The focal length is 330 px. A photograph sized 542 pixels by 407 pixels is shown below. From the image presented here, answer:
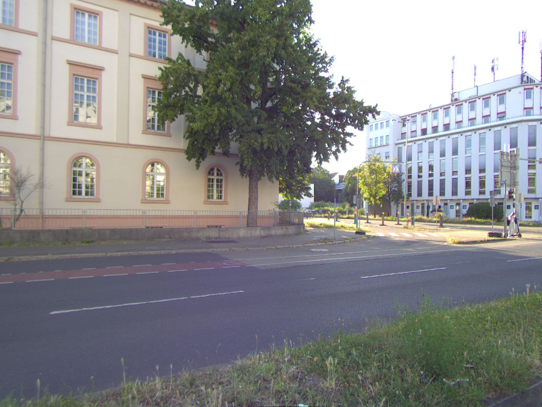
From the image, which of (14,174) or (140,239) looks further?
(14,174)

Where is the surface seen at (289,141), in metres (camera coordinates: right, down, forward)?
(0.99, -3.24, 18.07)

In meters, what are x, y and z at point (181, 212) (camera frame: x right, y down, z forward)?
(-5.31, 0.52, 20.24)

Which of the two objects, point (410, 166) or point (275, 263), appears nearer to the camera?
point (275, 263)

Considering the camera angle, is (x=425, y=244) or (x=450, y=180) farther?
(x=450, y=180)

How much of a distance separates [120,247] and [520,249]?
613 inches

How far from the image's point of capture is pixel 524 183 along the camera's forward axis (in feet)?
166

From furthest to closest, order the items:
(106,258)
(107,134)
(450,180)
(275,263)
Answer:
(450,180) > (107,134) > (106,258) > (275,263)

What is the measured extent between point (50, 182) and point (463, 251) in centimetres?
1929

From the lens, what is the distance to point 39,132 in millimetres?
17208

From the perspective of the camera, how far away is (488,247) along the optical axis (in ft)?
44.8

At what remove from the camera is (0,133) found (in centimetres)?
1665

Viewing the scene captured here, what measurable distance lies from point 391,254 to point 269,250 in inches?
180

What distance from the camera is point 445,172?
61141 millimetres

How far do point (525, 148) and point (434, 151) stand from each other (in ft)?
50.2

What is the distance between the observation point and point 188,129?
1598 centimetres

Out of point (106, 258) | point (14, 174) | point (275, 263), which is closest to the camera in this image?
point (275, 263)

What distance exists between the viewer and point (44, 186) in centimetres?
1736

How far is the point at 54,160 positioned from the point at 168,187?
5.60 metres

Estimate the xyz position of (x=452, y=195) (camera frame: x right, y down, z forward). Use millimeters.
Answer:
(33770, -1422, 60033)

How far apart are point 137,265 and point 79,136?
11917 millimetres

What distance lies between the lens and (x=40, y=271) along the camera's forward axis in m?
8.35

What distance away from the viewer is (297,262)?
960 cm
